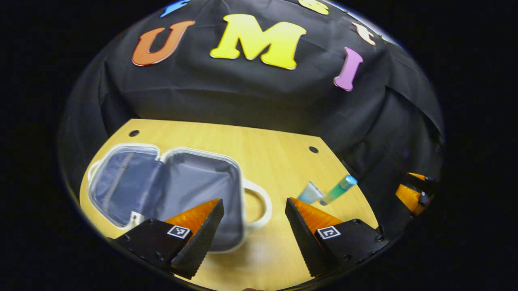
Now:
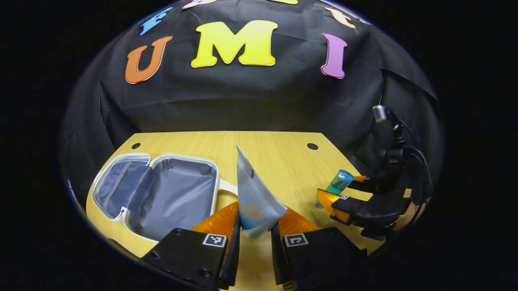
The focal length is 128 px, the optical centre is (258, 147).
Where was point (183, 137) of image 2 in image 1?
[188, 128]
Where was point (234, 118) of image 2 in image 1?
[244, 114]
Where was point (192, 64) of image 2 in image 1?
[212, 54]
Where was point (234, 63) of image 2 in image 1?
[256, 61]
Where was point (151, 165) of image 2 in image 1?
[162, 159]
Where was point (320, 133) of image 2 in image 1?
[319, 138]
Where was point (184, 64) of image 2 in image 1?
[202, 51]
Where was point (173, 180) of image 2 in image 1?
[186, 176]
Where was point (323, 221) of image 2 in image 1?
hidden
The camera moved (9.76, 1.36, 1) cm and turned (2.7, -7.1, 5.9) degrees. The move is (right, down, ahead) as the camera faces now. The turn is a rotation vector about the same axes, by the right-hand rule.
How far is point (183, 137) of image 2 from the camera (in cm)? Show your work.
In image 1: (188, 128)
Lens distortion: too large to triangulate
Depth by eye ≈ 51.3 cm
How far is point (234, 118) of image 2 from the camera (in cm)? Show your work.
In image 1: (244, 114)
Lens distortion: small
With the camera's turn undone = (244, 114) rotated by (-2.7, 7.1, -5.9) degrees = (257, 121)
Disparity in x = 257 − 234 = 23 px
Pixels from centre = 257 − 258 = -1 px
Depth = (focal length × move right − pixels from centre × move ahead) ÷ disparity = (128 × 9.76 − (-1) × 1) ÷ 23 = (1249.28 − (-1)) ÷ 23 = 1250.28 ÷ 23 = 54.4 cm
